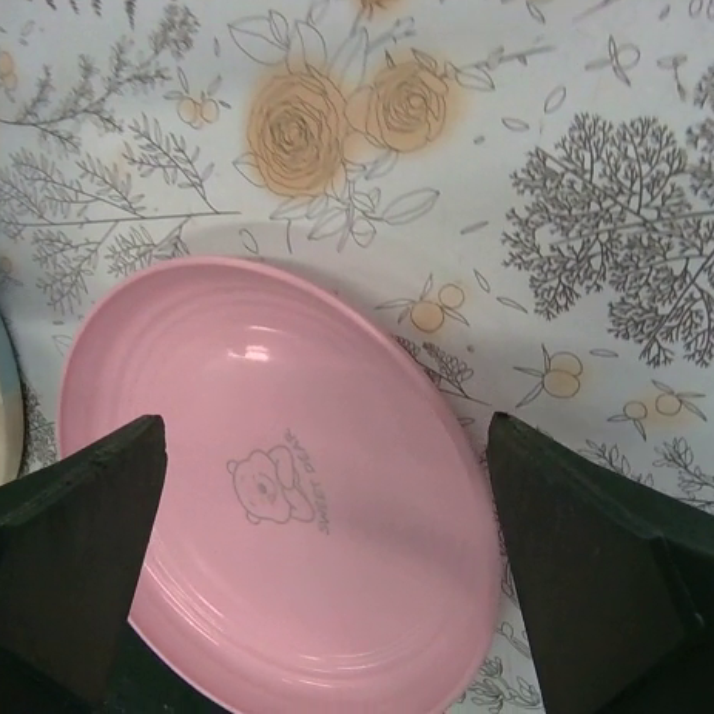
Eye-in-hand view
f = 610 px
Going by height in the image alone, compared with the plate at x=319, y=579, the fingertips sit higher.
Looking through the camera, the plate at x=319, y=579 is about 248 millimetres away.
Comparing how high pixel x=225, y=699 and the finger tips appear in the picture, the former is lower.
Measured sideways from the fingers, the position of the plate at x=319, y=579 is 4 millimetres to the left.
